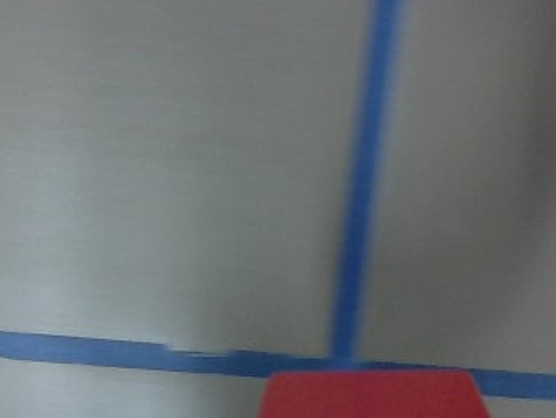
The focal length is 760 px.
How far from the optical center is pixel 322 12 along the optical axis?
0.258m

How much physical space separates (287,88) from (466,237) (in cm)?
8.0

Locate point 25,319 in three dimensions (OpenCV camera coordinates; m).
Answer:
(-0.089, 0.039, 0.274)

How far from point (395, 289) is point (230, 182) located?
0.227 ft

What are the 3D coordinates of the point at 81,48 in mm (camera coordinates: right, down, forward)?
(-65, -53, 263)

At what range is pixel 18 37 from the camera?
0.263m

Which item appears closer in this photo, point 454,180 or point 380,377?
point 380,377

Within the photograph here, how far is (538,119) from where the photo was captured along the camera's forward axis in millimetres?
260

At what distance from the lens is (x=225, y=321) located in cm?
27.1

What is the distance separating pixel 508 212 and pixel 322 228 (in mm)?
65

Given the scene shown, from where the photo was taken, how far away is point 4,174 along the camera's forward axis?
268 mm

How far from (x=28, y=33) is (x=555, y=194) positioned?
186mm

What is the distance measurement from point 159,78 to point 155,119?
0.014 m

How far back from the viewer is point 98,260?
0.887 ft

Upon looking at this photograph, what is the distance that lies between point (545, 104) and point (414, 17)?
0.175ft

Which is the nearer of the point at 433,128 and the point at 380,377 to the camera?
the point at 380,377

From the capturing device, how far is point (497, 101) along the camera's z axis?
0.260 meters

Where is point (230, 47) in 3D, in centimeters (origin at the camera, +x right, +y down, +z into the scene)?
(-1.6, -5.4, 26.1)

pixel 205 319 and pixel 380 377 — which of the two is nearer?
pixel 380 377

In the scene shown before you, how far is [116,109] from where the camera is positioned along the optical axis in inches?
10.41

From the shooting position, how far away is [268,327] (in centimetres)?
27.1
